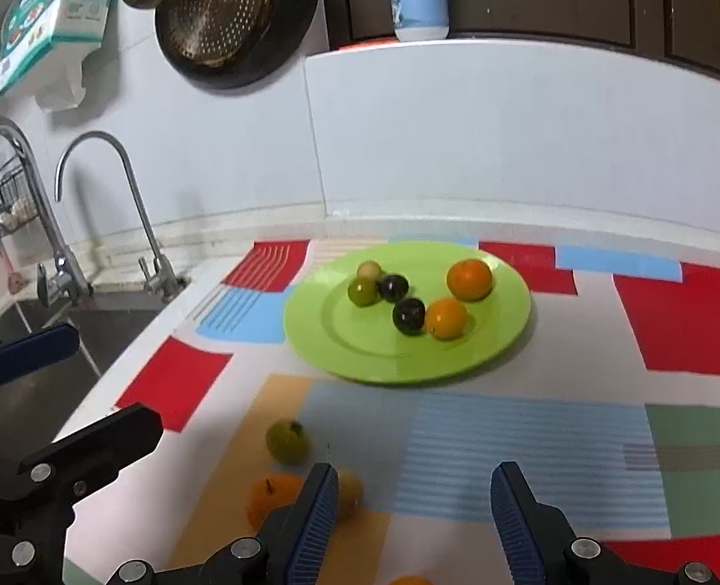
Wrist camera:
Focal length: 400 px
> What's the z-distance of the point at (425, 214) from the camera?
18 inches
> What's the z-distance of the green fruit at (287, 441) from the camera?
9 inches
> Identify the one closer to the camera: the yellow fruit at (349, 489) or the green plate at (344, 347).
the yellow fruit
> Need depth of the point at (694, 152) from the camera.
12 inches
